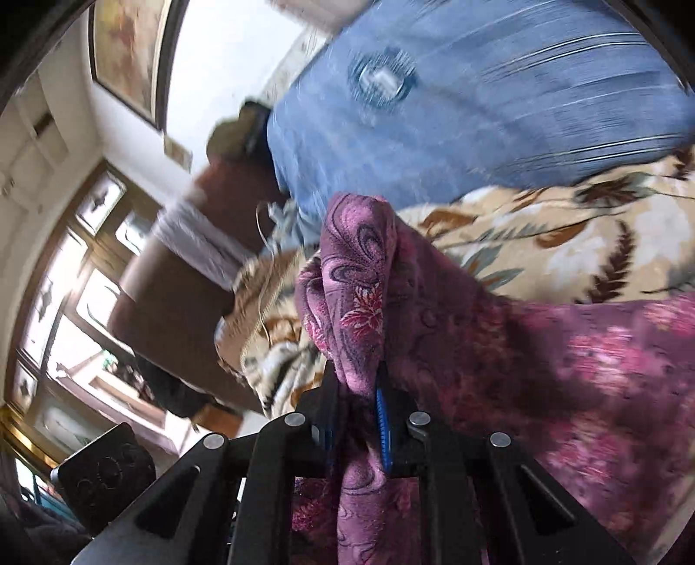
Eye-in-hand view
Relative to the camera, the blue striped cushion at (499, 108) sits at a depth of 298 millimeters.
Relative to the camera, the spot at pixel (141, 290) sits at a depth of 652 millimeters.
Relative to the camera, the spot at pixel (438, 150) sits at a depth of 426 millimeters.
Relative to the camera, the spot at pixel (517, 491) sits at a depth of 43 millimeters.
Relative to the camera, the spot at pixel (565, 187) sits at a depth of 278 millimeters.
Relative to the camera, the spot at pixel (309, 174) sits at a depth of 683 millimeters.
